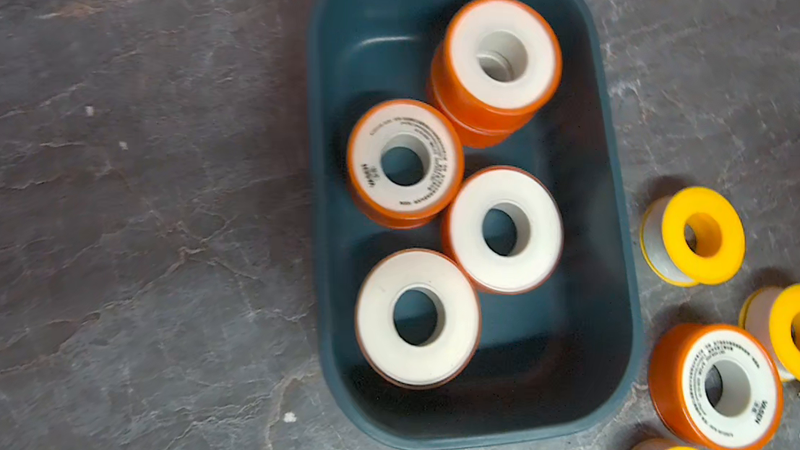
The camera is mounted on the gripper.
Based on the image, is the labelled roll at (x=420, y=366) less than 0.031 metres across? Answer in JSON.
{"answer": false}
Imagine someone sliding the labelled roll at (x=420, y=366) over to the orange-sided sealing tape roll at (x=733, y=427). Right or left, in the image? Answer in JSON.
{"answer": "right"}
